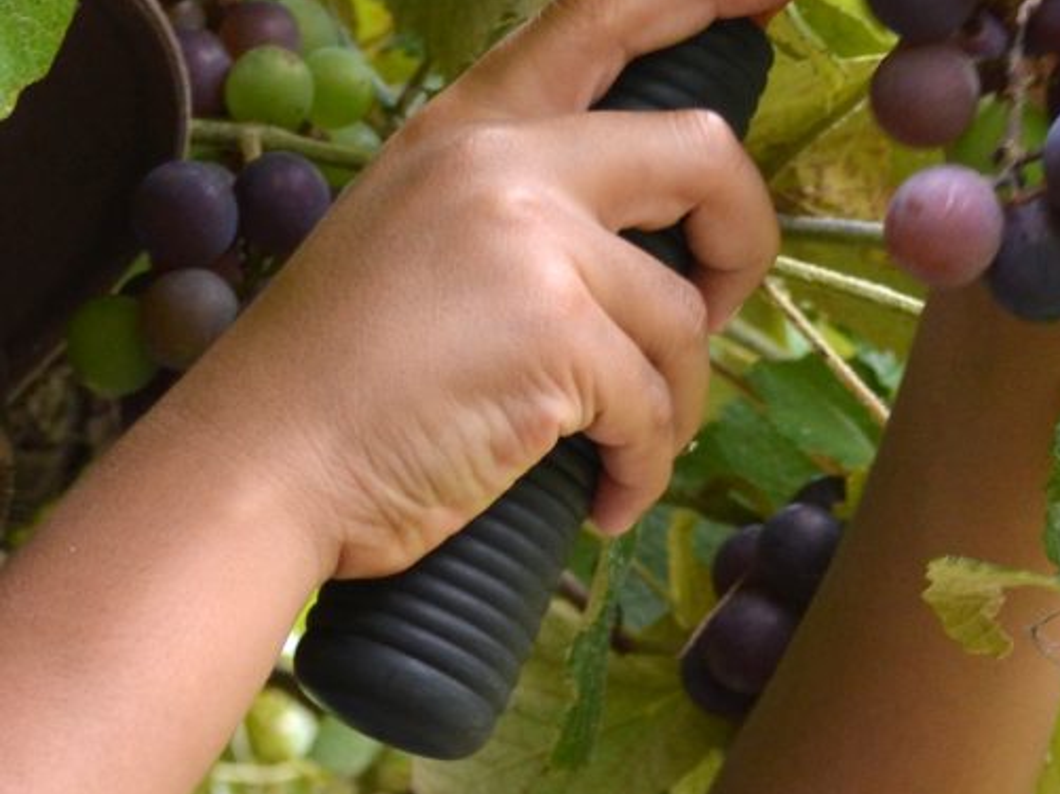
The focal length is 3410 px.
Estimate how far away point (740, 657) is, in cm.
79.8
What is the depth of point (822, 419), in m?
0.84
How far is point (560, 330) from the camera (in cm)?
62.2
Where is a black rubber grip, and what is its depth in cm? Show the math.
Location: (528, 535)
Edge pixels: (383, 738), (750, 22)
Apparent span = √((750 − 383)² + (738 − 22)²) = 805 px
True span ≈ 14.4 cm
Distance = focal length × true span / apparent span = 3410 × 14.4 / 805 = 61.0 cm
